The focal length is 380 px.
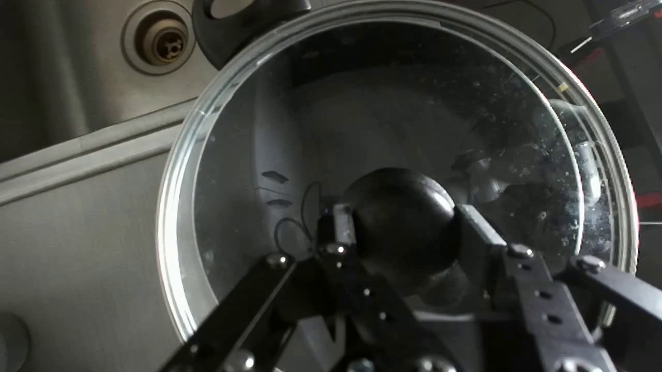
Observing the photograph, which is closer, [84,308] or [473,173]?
[473,173]

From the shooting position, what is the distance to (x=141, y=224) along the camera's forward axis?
37.3 cm

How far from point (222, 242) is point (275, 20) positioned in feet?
0.529

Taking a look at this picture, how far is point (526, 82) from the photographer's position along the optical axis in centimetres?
21.8

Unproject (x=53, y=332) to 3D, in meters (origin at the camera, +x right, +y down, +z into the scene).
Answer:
(-0.274, 0.143, 0.373)

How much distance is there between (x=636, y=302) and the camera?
0.328 ft

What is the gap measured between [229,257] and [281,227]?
36mm

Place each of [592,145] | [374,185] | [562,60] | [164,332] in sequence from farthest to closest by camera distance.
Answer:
[562,60] > [164,332] > [592,145] > [374,185]

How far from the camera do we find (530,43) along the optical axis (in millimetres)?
212

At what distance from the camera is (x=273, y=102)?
0.232m

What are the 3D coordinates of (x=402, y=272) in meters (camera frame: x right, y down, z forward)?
(0.031, 0.037, 0.166)

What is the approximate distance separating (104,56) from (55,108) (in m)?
0.107

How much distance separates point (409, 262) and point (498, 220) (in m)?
0.087

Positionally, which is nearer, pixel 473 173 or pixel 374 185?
pixel 374 185

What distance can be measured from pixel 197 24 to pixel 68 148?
0.208 metres

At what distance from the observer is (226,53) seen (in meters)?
0.273

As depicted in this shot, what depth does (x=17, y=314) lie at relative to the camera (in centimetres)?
37.6

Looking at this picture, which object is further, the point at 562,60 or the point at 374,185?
the point at 562,60

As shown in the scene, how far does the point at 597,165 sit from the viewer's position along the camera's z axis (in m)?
0.209

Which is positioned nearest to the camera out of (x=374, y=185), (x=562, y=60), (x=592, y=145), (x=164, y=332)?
(x=374, y=185)

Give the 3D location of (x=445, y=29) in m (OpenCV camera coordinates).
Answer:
(0.066, -0.092, 0.222)

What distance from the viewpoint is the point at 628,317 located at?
102 millimetres

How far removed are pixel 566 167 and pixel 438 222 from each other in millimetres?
103
